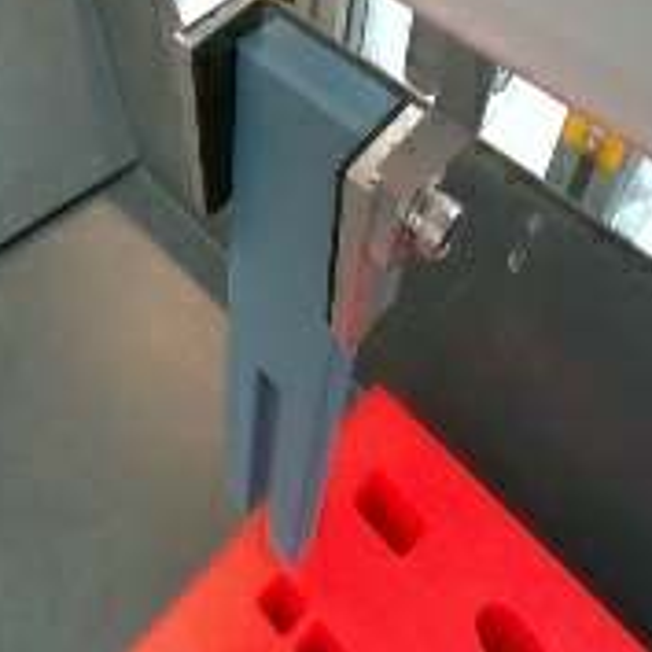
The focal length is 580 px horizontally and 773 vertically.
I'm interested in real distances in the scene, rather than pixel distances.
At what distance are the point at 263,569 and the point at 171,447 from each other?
0.370ft

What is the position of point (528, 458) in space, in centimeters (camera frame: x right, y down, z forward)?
(11.8, 5.9, 35.1)

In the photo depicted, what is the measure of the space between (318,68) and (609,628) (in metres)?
0.27

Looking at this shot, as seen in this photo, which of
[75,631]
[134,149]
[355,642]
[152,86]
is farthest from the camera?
[134,149]

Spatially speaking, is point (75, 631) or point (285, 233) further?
point (75, 631)

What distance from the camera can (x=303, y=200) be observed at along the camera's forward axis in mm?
136

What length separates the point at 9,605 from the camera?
11.59 inches

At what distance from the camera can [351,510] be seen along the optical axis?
30.6 cm

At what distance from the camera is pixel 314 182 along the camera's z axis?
0.432ft

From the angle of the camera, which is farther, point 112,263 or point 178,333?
point 112,263

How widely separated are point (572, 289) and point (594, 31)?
0.873ft

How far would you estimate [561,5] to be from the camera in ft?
0.23

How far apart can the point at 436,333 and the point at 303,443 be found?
0.21 meters

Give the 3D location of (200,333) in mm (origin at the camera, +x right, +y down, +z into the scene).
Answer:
(-93, 4, 418)

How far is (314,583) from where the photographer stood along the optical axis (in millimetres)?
281

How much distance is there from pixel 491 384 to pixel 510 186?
8.9cm

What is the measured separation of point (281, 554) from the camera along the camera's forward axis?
0.721ft

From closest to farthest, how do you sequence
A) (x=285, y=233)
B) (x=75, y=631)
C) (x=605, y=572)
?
(x=285, y=233)
(x=75, y=631)
(x=605, y=572)

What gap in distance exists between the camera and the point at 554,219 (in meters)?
0.31

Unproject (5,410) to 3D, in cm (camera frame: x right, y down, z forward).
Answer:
(-21.3, 4.2, 35.8)

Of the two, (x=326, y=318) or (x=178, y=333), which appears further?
(x=178, y=333)

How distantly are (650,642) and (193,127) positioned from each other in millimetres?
331

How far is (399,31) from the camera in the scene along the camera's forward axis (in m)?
0.47
